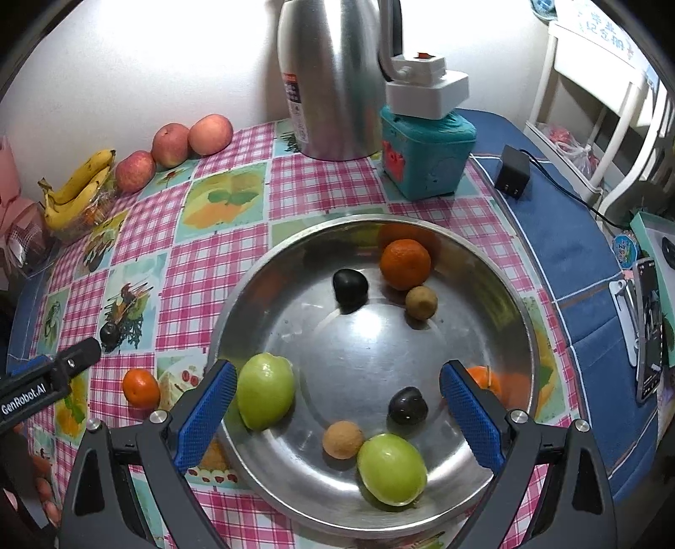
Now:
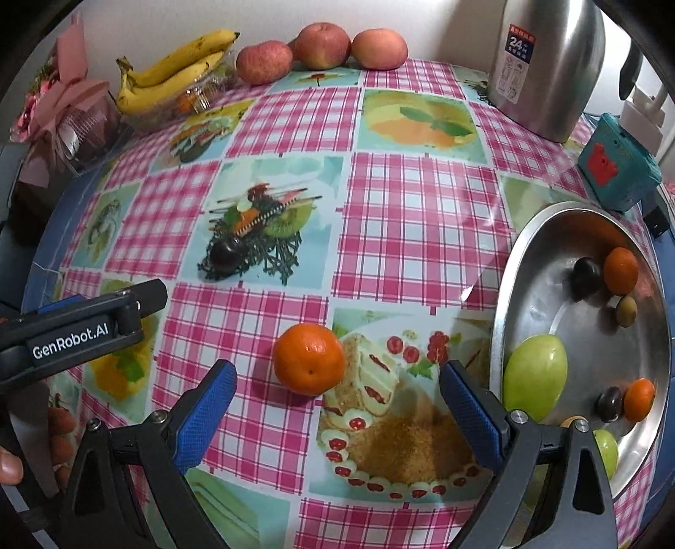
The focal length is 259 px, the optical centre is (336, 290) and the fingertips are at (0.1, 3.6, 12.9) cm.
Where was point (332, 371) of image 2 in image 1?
[145, 393]
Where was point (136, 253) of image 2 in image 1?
[72, 340]
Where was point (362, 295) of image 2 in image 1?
[168, 348]
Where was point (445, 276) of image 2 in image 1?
[212, 325]
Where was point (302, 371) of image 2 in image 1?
[131, 394]
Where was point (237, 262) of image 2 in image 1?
[115, 339]
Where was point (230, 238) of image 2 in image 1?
[109, 325]
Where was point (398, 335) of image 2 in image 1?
[186, 370]
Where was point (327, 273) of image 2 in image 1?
[153, 338]
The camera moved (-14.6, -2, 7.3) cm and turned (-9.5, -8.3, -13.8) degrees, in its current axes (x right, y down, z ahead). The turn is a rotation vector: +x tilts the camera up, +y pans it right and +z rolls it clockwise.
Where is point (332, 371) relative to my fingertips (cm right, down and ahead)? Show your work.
In image 1: (145, 393)
Lens distortion: too large to triangulate
Estimated depth ≈ 11.8 cm
Right of the camera = (x − centre x) × depth ÷ focal length = (332 − 336) × 11.8 ÷ 259 = -0.2 cm
Down from the camera = (y − centre y) × depth ÷ focal length = (371 − 290) × 11.8 ÷ 259 = 3.7 cm
From the fingertips = (right, down, depth) − fingertips = (-0.2, 3.7, 11.8) − (0.1, 3.6, 12.9) = (-0.3, 0.1, -1.1) cm
If I closed now, would that point be between the fingertips? yes
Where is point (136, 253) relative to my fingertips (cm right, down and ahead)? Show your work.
In image 1: (72, 340)
Lens distortion: too large to triangulate
Estimated depth ≈ 19.2 cm
Right of the camera ≈ -19.1 cm
Down from the camera ≈ -3.6 cm
From the fingertips = (right, down, depth) − fingertips = (-19.1, -3.6, 19.2) − (0.1, 3.6, 12.9) = (-19.2, -7.2, 6.3) cm
If I closed now, would that point be between the fingertips? no
